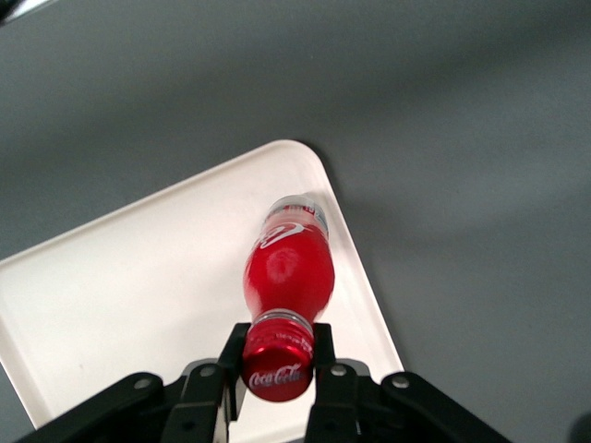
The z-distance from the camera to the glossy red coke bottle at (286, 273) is 17.0 centimeters.
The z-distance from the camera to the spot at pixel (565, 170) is 29.2 centimeters.
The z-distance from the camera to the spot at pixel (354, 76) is 29.5 centimeters.
